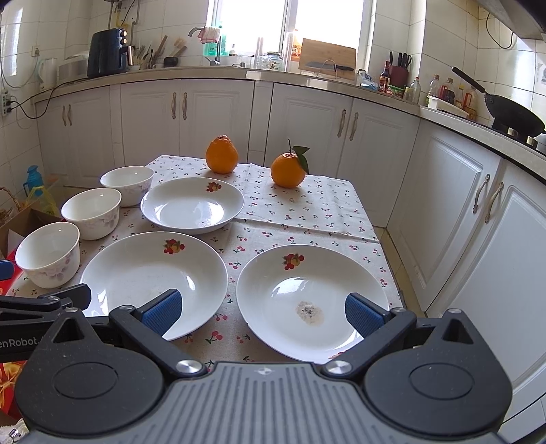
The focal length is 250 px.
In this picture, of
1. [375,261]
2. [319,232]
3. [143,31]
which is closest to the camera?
[375,261]

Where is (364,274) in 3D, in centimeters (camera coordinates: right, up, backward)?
(13.5, -5.4, -32.1)

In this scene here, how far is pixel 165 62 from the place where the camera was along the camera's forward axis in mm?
1337

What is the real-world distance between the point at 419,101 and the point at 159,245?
1.540m

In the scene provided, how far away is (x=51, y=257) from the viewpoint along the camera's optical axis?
0.918 feet

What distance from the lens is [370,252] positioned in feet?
1.368

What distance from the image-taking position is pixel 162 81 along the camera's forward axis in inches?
41.37

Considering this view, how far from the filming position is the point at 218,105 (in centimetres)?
112.0

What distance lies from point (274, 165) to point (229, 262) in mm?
309

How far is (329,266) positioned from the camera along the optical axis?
345mm

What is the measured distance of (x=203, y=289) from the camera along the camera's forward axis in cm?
29.6

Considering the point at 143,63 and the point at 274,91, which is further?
the point at 143,63

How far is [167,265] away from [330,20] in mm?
1843

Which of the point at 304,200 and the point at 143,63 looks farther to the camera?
the point at 143,63

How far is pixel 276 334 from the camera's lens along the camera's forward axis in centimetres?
26.3

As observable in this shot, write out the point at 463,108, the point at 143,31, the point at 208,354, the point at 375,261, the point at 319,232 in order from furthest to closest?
the point at 143,31 → the point at 463,108 → the point at 319,232 → the point at 375,261 → the point at 208,354

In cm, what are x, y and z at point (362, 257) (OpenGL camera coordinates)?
(16.5, -3.9, -40.5)

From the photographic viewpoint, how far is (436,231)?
0.869 m

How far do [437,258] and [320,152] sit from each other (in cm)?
74.8

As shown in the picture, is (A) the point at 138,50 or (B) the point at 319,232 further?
(A) the point at 138,50

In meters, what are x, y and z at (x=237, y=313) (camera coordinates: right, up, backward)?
(-0.031, -0.091, -0.283)

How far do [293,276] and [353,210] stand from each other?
285 mm

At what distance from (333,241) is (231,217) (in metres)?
0.180
